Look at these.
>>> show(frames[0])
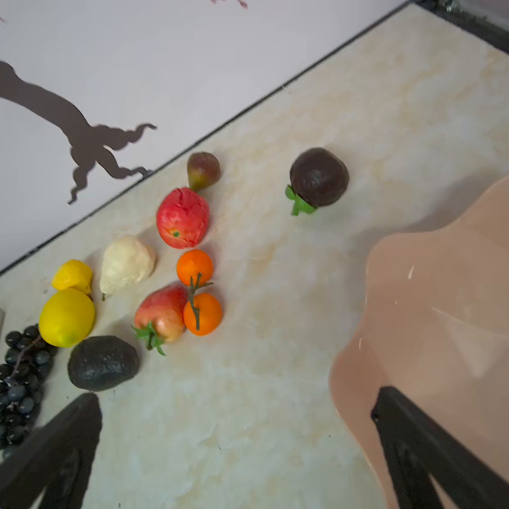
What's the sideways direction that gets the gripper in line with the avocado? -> left
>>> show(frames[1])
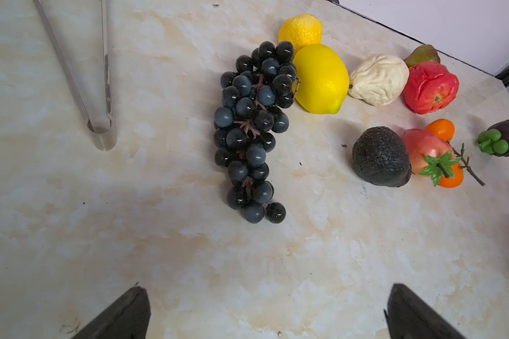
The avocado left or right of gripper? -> right
